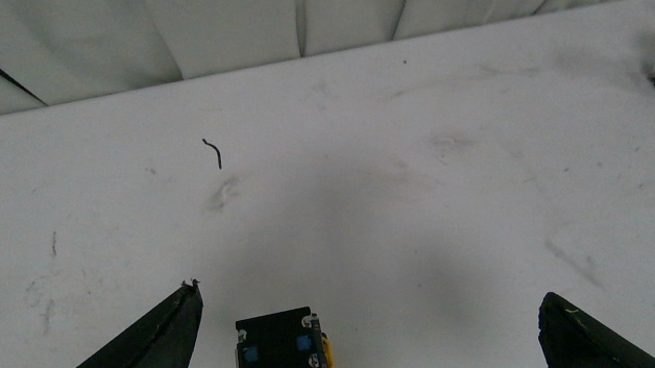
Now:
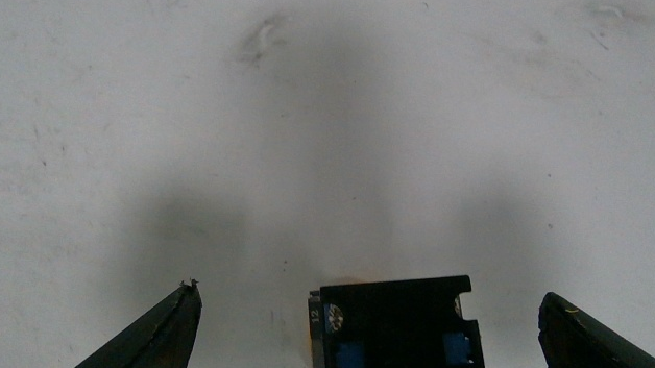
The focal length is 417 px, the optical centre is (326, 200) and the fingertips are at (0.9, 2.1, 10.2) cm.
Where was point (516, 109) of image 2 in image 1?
[391, 212]
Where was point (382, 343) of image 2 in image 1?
[267, 345]
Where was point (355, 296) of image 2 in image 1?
[252, 323]
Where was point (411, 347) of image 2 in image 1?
[282, 346]
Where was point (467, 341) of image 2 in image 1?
[310, 339]
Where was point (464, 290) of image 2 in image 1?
[306, 314]
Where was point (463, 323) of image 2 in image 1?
[307, 331]
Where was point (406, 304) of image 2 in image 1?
[278, 324]
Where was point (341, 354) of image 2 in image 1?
[246, 353]
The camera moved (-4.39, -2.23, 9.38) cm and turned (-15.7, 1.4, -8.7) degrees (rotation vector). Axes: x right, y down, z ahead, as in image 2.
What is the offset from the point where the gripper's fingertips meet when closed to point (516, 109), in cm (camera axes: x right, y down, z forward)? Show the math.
Match in image 1: (391, 212)
Lens distortion: small
Corrected for the turn = (391, 212) rotated by (15.7, -1.4, 8.7) degrees = (388, 106)
Disparity in x = 388 − 516 = -128 px
Pixels from centre = 388 − 326 = 62 px
Depth = (focal length × move right − pixels from centre × move ahead) ÷ disparity = (417 × (-4.39) − 62 × 9.38) ÷ (-128) = (-1830.63 − 581.56) ÷ (-128) = -2412.19 ÷ (-128) = 18.8 cm
Right of the camera = (x − centre x) × depth ÷ focal length = (516 − 326) × 18.8 ÷ 417 = 8.6 cm
Down from the camera = (y − centre y) × depth ÷ focal length = (109 − 200) × 18.8 ÷ 417 = -4.1 cm
Offset = (right, down, depth) − fingertips = (8.6, -4.1, 18.8) − (0.9, 2.1, 10.2) = (7.7, -6.2, 8.6) cm
Would closing now pinch that exact spot? no
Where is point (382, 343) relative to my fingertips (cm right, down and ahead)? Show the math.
Match in image 1: (267, 345)
Lens distortion: small
Corrected for the turn = (267, 345) rotated by (15.7, -1.4, 8.7) degrees = (248, 215)
Disparity in x = 248 − 382 = -134 px
Pixels from centre = 248 − 326 = -78 px
Depth = (focal length × move right − pixels from centre × move ahead) ÷ disparity = (417 × (-4.39) − (-78) × 9.38) ÷ (-134) = (-1830.63 − (-731.64)) ÷ (-134) = -1098.99 ÷ (-134) = 8.2 cm
Right of the camera = (x − centre x) × depth ÷ focal length = (382 − 326) × 8.2 ÷ 417 = 1.1 cm
Down from the camera = (y − centre y) × depth ÷ focal length = (343 − 200) × 8.2 ÷ 417 = 2.8 cm
Offset = (right, down, depth) − fingertips = (1.1, 2.8, 8.2) − (0.9, 2.1, 10.2) = (0.2, 0.7, -2.0) cm
Would closing now pinch that exact spot? yes
